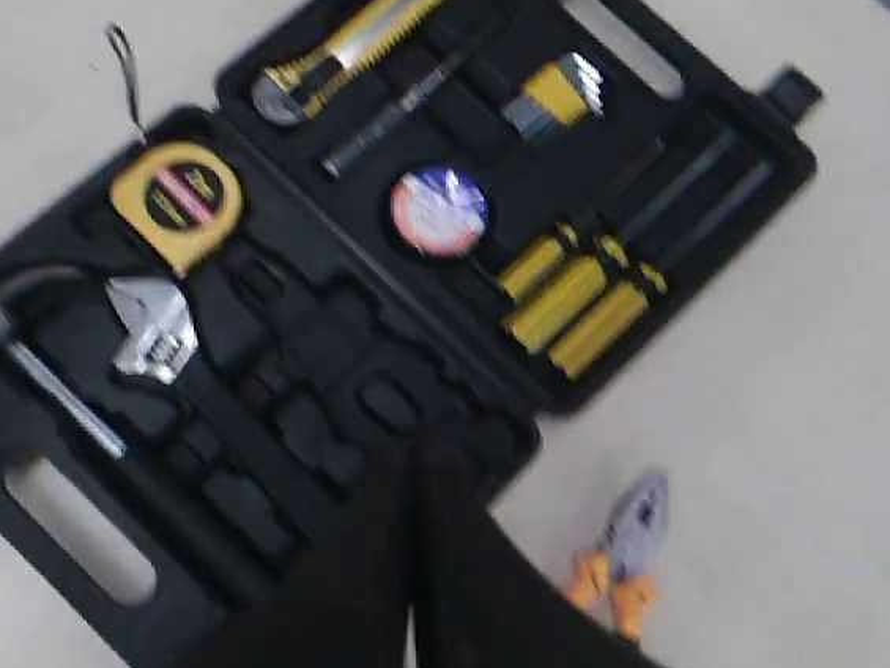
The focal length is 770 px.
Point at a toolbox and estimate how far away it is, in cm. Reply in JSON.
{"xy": [293, 281], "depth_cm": 41.3}
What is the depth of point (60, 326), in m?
0.396
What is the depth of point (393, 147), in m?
0.426
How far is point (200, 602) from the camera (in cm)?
37.0
